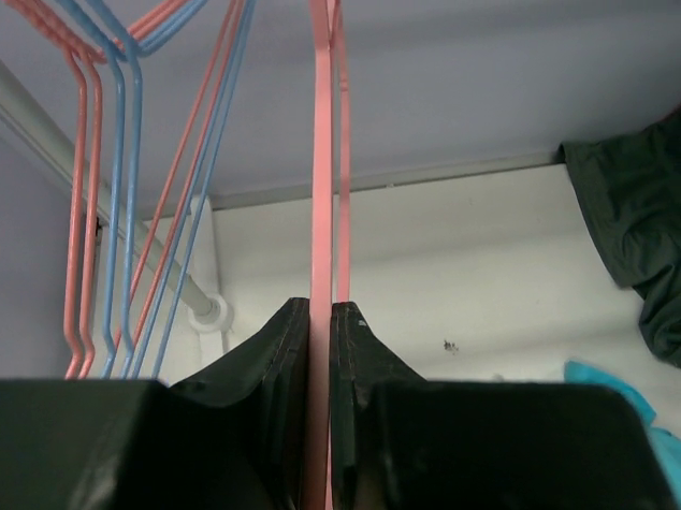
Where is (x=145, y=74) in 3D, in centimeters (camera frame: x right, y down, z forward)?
(-21.4, -19.8, 45.7)

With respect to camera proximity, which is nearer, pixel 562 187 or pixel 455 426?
pixel 455 426

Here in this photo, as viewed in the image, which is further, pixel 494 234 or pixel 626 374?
pixel 494 234

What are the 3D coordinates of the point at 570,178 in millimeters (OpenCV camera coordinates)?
(360, -119, 656)

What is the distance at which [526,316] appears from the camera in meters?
0.57

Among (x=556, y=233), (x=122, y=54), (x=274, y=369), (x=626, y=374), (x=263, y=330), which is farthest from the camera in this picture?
(x=556, y=233)

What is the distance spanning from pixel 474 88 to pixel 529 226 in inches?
8.58

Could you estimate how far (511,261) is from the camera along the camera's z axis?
1.978ft

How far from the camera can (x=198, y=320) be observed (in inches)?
21.48

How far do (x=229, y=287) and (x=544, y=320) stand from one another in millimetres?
439

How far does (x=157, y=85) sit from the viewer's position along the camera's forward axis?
18.58 inches

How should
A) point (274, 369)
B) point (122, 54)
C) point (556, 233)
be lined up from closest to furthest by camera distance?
point (274, 369)
point (122, 54)
point (556, 233)

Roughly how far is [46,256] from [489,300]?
61.1cm

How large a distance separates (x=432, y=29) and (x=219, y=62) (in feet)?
0.77

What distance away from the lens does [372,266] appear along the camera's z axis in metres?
0.61

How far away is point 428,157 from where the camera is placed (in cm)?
66.1

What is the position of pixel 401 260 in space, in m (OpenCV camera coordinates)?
(0.088, 0.008, 0.611)

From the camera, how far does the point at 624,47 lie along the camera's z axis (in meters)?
0.52

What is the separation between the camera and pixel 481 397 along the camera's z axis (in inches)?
1.30

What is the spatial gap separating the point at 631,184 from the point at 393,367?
0.71 meters

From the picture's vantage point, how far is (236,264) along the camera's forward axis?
2.028 feet

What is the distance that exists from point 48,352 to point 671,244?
847 mm

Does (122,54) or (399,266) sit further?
(399,266)
